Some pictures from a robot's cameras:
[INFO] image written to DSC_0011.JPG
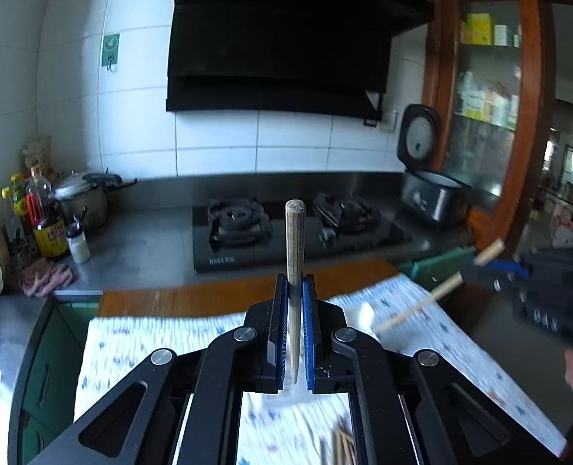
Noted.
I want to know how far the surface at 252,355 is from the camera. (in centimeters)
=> Around 7.4 cm.
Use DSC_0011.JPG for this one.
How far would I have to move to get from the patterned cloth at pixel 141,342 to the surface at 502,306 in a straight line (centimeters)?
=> Around 169.7 cm.
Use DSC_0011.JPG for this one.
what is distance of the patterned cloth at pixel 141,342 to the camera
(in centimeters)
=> Around 43.4 cm.
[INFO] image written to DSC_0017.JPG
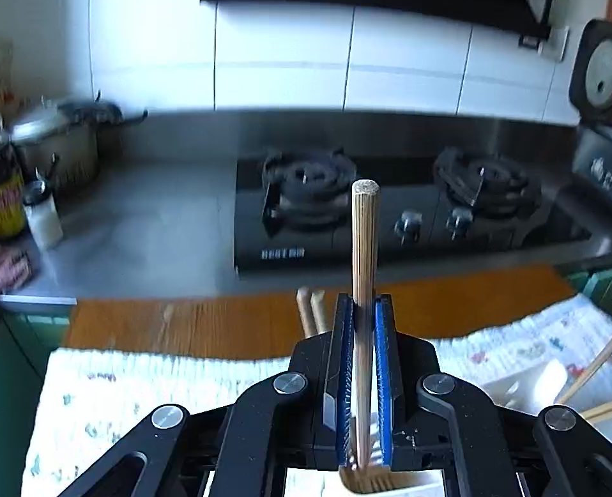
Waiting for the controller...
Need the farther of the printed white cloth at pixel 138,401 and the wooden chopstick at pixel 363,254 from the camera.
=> The printed white cloth.
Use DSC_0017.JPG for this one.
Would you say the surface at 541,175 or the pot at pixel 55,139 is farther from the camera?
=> The surface at 541,175.
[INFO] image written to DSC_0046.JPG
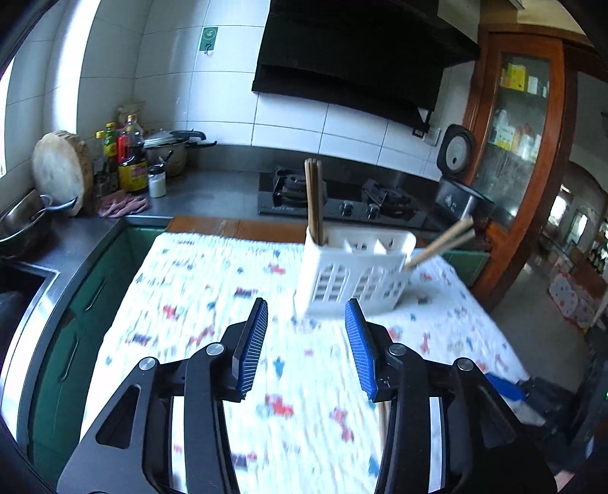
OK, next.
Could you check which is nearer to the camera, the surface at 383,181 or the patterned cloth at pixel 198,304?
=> The patterned cloth at pixel 198,304.
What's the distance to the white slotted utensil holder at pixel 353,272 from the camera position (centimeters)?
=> Around 33.2 cm.
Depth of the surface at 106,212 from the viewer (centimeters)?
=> Around 51.3 cm.
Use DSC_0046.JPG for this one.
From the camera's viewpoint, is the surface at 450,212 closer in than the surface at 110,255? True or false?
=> False.
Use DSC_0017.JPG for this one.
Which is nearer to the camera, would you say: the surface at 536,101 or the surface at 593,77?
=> The surface at 593,77.
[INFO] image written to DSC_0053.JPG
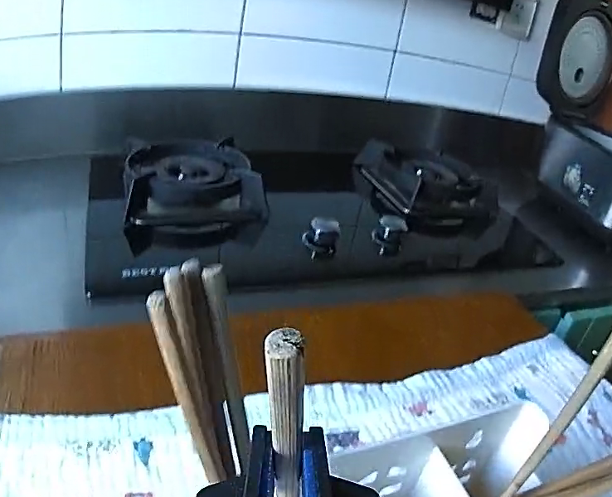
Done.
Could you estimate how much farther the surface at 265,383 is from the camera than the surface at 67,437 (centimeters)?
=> Around 10.0 cm.
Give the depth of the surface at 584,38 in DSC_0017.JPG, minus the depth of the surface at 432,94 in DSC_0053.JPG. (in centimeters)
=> -37.4 cm.
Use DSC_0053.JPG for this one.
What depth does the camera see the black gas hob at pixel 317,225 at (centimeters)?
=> Around 69.3 cm.
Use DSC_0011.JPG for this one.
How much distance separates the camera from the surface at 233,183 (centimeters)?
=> Around 105.4 cm.
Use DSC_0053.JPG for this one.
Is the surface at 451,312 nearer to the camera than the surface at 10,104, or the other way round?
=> The surface at 451,312.
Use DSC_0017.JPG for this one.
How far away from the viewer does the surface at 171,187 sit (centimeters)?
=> Around 81.8 cm.
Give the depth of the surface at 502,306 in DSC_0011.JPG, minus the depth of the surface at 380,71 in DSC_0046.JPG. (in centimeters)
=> 33.6 cm.
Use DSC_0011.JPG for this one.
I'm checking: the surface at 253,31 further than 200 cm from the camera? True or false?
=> False.
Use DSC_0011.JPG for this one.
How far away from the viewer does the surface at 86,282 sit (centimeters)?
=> Around 56.0 cm.
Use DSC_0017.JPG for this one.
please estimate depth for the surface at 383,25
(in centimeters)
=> Around 83.3 cm.
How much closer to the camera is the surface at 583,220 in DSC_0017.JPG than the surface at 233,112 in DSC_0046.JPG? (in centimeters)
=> 14.5 cm.
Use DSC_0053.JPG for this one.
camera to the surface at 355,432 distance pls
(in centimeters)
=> Around 41.2 cm.
